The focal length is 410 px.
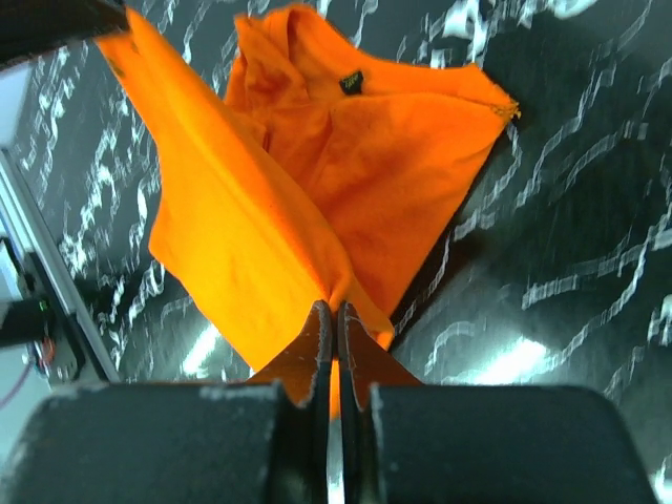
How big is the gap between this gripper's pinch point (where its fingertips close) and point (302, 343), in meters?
0.049

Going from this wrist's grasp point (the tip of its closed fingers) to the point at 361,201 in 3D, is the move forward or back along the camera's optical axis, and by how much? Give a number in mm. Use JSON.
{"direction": "forward", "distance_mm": 93}

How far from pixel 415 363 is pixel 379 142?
132mm

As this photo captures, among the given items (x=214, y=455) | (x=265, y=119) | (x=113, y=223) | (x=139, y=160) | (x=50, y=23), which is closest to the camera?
(x=214, y=455)

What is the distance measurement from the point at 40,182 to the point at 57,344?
0.719 ft

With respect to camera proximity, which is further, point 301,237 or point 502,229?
point 502,229

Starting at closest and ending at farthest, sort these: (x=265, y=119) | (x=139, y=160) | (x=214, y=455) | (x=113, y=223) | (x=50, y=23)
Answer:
(x=214, y=455) < (x=50, y=23) < (x=265, y=119) < (x=139, y=160) < (x=113, y=223)

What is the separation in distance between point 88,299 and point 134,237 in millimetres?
133

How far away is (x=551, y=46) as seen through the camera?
7.71 inches

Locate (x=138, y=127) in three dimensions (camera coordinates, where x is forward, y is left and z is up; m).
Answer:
(0.402, 0.199, 0.127)

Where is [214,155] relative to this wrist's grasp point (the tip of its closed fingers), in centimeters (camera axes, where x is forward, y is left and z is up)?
(2.0, 5.0, 6.1)

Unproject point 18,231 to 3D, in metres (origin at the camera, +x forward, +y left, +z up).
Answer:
(0.599, 0.475, 0.037)

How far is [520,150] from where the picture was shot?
20.7 centimetres

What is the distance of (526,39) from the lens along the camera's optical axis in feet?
0.663

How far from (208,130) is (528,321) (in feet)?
0.585

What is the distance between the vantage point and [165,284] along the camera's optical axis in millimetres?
392

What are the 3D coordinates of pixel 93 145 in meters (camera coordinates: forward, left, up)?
(0.457, 0.276, 0.125)

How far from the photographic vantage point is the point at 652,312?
7.09 inches

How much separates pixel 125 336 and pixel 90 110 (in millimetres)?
255

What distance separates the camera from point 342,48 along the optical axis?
0.253m

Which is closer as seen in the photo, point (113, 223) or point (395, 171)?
point (395, 171)

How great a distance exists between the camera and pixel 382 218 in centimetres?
23.7

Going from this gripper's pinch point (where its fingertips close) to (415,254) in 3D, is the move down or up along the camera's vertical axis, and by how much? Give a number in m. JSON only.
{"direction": "up", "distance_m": 0.020}

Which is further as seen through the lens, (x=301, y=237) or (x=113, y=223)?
(x=113, y=223)

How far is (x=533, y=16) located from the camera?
0.200 m

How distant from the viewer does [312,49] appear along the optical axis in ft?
0.866

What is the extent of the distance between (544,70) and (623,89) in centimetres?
3.6
